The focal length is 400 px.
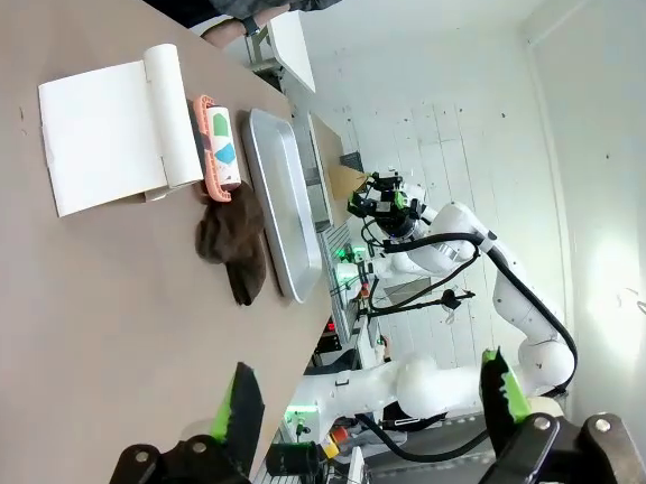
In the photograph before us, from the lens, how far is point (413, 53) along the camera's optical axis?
12.005 ft

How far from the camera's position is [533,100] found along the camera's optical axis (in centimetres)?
347.4

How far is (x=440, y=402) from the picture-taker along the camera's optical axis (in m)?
0.82

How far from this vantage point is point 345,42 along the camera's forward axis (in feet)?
12.16

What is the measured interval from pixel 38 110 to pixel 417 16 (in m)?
3.71

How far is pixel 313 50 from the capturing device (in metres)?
3.84

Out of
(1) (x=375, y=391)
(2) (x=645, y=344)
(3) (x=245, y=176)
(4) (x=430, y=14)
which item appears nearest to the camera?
(3) (x=245, y=176)

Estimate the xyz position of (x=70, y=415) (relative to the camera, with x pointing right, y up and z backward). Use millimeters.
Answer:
(-171, -112, -217)

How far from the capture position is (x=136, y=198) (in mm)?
348

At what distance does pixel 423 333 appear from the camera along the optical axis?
13.010 feet

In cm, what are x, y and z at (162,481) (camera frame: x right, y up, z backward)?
(-4.2, -6.0, -8.4)

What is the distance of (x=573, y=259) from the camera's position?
351.5 centimetres

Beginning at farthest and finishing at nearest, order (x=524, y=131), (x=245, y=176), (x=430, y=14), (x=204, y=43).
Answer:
(x=524, y=131) > (x=430, y=14) > (x=245, y=176) > (x=204, y=43)

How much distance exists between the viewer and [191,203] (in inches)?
17.86

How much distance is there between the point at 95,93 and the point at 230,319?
1.047ft

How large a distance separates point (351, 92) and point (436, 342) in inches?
105.39

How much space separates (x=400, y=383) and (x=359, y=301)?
61.30 inches

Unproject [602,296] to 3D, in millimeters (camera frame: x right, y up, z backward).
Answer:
(2469, -454, -2964)

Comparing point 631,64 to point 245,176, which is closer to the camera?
point 245,176

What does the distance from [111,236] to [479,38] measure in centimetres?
414.6

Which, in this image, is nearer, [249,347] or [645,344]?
[249,347]

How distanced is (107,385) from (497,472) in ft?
0.93
